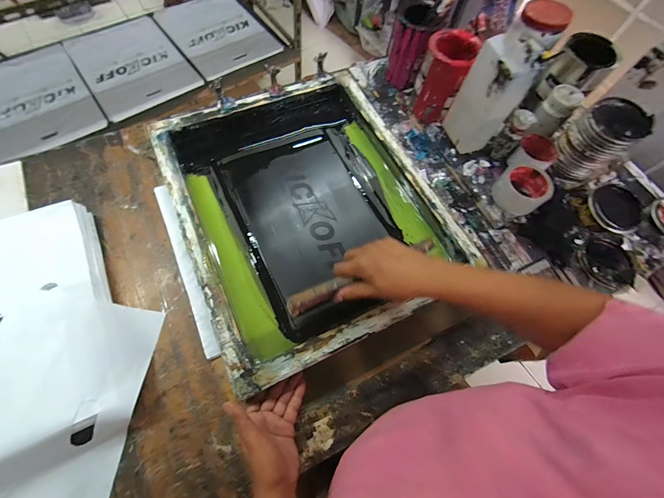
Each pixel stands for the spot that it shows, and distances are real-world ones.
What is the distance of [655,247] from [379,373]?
2.102 feet

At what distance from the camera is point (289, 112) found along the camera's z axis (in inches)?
28.46

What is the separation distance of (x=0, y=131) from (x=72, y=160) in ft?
2.726

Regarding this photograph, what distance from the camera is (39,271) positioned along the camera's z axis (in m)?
0.472

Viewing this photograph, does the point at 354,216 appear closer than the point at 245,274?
No

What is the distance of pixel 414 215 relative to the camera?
0.596m

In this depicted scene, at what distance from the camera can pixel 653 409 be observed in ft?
0.669

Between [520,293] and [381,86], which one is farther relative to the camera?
[381,86]

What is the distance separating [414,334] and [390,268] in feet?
1.361

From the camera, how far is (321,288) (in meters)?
0.415

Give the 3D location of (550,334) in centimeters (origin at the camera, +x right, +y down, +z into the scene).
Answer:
(25.2, 9.8, 34.6)

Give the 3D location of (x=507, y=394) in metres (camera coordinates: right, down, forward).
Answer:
(0.175, 0.145, 0.298)

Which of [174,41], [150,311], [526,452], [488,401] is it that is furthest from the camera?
[174,41]

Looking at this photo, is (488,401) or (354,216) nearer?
(488,401)

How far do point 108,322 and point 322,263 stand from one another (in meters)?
0.360

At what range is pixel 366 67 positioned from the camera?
787mm

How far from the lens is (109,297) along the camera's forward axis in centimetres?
49.8

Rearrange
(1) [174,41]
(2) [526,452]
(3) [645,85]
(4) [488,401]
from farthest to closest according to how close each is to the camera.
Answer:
(1) [174,41]
(3) [645,85]
(4) [488,401]
(2) [526,452]

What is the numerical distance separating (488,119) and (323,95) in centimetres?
37.1

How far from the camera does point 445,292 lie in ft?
1.228

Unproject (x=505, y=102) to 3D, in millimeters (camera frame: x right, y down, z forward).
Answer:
(317, -267, 548)

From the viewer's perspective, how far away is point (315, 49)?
7.108 feet

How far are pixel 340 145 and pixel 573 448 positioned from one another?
0.610 m
